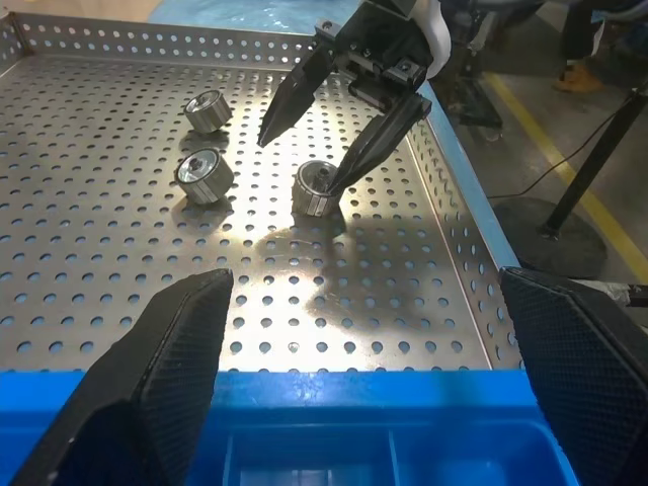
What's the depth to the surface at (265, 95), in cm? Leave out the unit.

39.8

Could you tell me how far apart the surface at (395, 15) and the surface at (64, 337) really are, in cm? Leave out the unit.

24.7

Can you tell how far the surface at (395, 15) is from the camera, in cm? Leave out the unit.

22.0

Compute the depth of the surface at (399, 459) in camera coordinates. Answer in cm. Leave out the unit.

15.8

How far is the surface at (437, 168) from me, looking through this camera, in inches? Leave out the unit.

11.8

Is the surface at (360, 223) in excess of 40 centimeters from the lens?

No.

